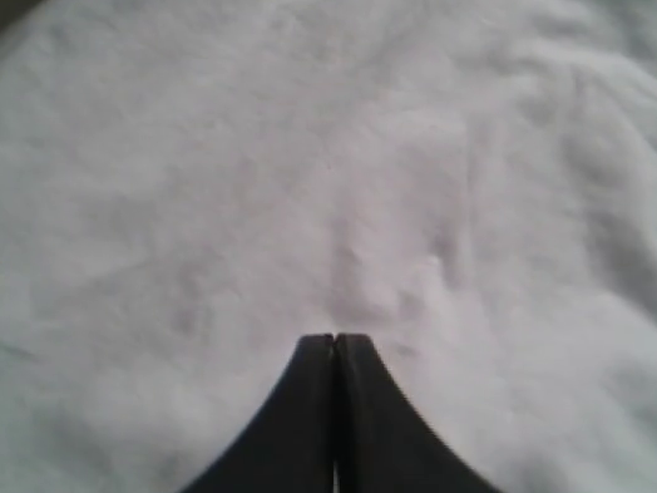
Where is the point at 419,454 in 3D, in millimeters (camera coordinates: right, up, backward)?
(11, -26, -78)

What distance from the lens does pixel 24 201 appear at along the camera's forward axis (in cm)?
20.8

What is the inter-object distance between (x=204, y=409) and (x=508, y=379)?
98 millimetres

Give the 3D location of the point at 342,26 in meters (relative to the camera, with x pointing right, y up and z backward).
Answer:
(0.006, 0.086, -0.237)

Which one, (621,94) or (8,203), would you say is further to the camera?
(621,94)

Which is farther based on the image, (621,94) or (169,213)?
(621,94)

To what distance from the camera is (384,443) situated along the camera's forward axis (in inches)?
3.15

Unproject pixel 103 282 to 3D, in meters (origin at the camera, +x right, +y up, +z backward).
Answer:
(-0.073, -0.012, -0.203)

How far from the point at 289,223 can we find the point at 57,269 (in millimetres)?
77

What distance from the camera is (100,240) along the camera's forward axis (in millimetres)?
207

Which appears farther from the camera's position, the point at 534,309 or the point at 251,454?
the point at 534,309

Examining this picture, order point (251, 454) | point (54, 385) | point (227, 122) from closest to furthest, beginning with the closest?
point (251, 454) → point (54, 385) → point (227, 122)

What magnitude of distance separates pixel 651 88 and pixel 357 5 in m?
0.12

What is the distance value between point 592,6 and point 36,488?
0.869 ft

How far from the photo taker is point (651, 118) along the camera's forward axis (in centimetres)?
23.9

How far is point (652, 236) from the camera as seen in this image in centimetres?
22.4

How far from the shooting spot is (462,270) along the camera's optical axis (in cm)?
21.4

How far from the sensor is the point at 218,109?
0.22 m

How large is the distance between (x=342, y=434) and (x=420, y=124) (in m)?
0.15

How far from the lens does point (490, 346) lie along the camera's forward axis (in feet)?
0.68

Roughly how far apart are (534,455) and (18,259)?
176 millimetres

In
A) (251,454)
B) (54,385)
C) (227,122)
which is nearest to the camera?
(251,454)

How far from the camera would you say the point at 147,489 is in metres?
0.19
